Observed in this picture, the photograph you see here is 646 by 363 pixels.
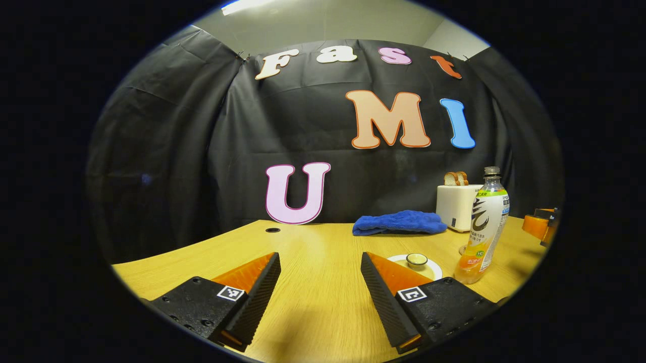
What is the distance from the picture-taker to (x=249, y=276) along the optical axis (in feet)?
0.293

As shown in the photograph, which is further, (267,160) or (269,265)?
(267,160)

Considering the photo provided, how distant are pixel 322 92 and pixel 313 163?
1.418ft

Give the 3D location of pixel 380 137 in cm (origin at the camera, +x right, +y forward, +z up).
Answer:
(26.5, 66.7, 24.2)

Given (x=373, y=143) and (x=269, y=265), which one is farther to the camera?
(x=373, y=143)

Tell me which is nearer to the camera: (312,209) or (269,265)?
(269,265)

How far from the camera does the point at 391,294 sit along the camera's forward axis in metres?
0.066

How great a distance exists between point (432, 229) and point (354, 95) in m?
0.723

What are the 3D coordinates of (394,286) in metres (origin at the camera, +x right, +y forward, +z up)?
(0.046, 0.076, -0.074)

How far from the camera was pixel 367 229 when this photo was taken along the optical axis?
1.676ft

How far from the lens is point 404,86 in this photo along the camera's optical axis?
2.029ft

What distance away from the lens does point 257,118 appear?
0.796 m

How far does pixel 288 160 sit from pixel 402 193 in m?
0.592

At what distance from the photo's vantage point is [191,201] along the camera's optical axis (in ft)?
2.069

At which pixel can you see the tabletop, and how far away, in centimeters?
[313, 242], 46.9 centimeters

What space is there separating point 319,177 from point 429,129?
0.613m

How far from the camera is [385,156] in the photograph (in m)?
0.685

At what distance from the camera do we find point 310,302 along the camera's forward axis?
0.185 meters
